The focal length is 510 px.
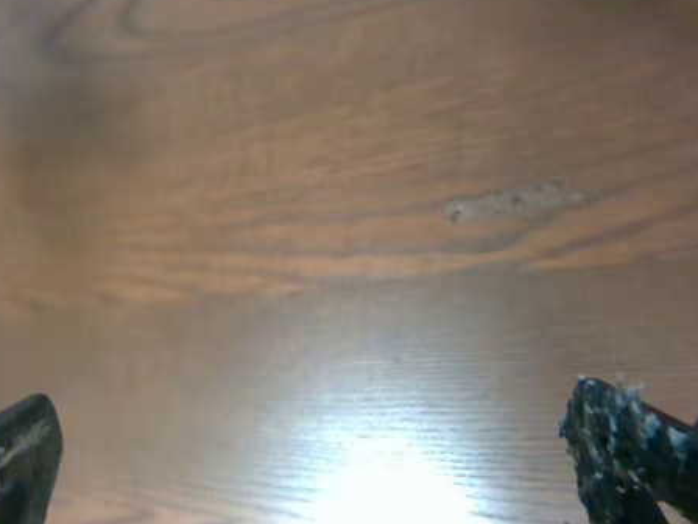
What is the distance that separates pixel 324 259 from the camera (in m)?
0.38

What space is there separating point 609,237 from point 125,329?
1.227 ft

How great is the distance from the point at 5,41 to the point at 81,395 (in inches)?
13.74

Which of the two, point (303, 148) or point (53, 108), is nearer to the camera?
point (303, 148)

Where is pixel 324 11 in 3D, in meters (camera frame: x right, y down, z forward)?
(-0.018, -0.187, 0.374)

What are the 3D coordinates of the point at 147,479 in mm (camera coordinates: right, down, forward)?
(-173, 186, 419)

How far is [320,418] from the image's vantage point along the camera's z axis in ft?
1.24

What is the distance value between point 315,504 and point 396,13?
1.193ft

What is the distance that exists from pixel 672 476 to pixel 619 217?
0.941ft

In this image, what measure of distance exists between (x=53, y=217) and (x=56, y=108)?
0.332 feet

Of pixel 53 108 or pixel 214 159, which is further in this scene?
pixel 53 108

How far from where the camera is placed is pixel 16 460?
7.7 centimetres

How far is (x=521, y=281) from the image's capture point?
0.34m

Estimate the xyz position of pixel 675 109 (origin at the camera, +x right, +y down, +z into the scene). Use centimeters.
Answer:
(19.4, -9.1, 31.9)

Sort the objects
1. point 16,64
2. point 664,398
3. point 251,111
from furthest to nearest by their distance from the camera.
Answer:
point 16,64
point 251,111
point 664,398

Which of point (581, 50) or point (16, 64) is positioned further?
point (16, 64)

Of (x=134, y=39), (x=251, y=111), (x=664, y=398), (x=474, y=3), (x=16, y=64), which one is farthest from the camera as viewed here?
(x=16, y=64)

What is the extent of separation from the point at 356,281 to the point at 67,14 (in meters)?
0.36

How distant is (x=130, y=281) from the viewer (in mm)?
420

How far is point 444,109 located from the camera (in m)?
0.35

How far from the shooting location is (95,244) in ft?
1.41

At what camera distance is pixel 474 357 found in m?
0.35

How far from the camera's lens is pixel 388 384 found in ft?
1.20
